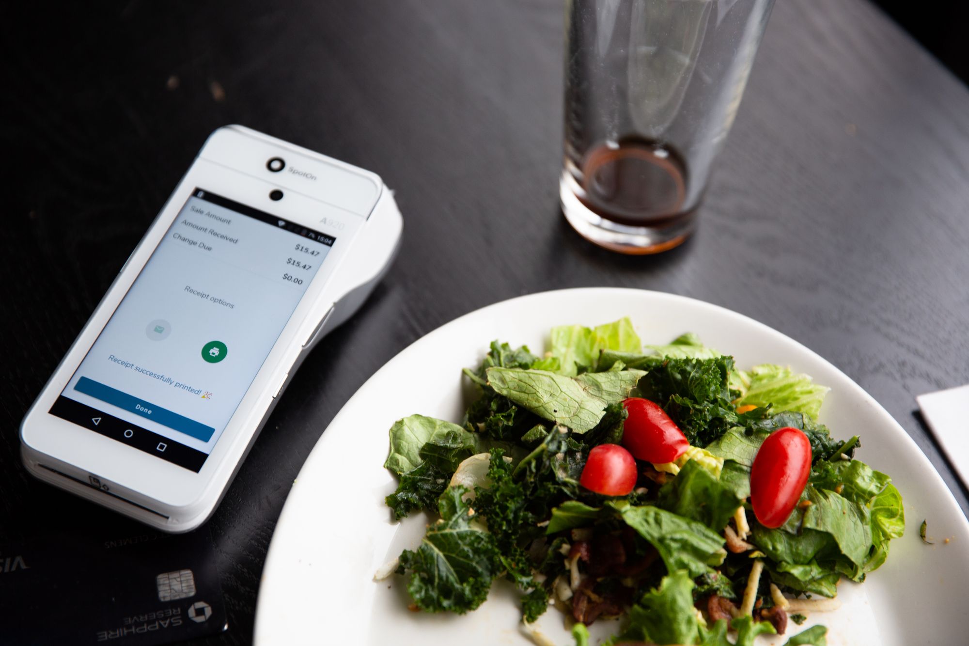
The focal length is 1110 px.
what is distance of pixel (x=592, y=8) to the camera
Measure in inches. 16.3
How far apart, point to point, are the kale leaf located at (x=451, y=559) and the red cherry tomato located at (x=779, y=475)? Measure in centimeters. 11.3
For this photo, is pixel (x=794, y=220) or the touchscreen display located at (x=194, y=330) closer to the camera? touchscreen display located at (x=194, y=330)
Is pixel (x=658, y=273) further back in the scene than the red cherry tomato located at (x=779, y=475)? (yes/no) Yes
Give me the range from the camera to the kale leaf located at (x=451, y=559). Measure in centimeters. 37.3
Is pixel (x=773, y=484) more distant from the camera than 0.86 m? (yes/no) No
